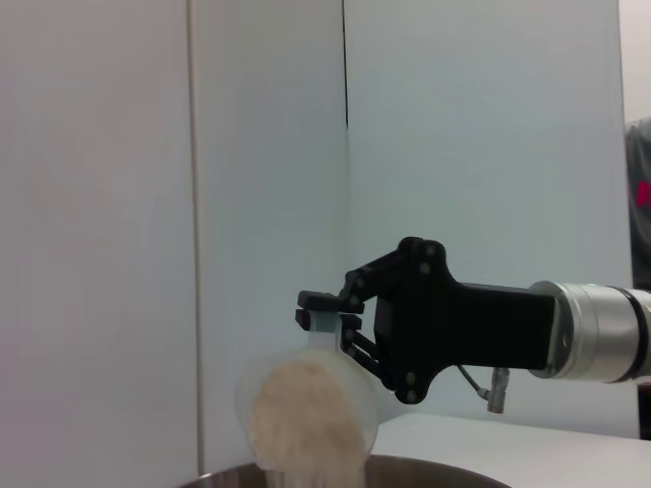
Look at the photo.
Q: Depth to the spot at x=53, y=162, please. In centimeters, please.
A: 47.8 centimeters
Q: Depth to the spot at x=176, y=419, please. In centimeters, please.
A: 58.5 centimeters
Q: Depth to the spot at x=230, y=154, please. In centimeters, please.
A: 68.1 centimeters
Q: Depth to the spot at x=477, y=137, please. In centimeters, please.
A: 88.4 centimeters
Q: Depth to the spot at x=143, y=349, please. In centimeters, please.
A: 55.3 centimeters
Q: Depth to the spot at x=293, y=240, please. In centimeters, please.
A: 80.0 centimeters
Q: Say the depth of the spot at x=68, y=394. In centimeters, please.
A: 48.6 centimeters
